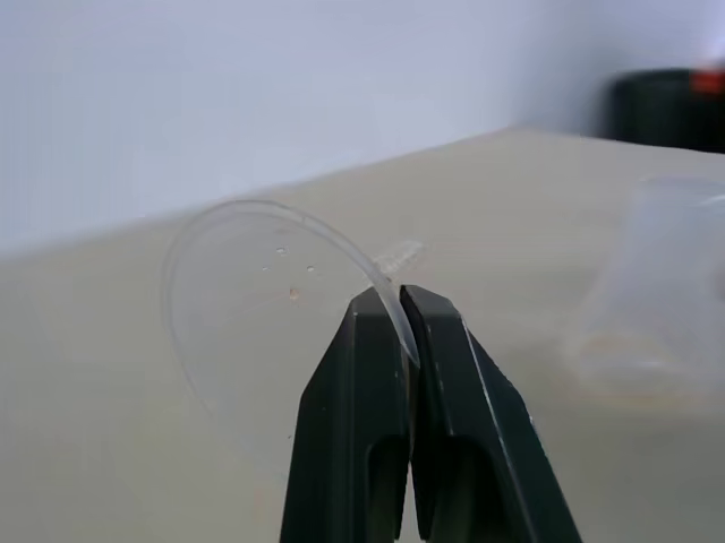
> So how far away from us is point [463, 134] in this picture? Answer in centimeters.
Around 80.8 centimetres
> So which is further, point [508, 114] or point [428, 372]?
Point [508, 114]
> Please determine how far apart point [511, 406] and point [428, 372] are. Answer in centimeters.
Around 1.3 centimetres
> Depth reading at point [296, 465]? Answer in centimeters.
Around 5.9 centimetres
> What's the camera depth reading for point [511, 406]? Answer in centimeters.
Around 6.3 centimetres
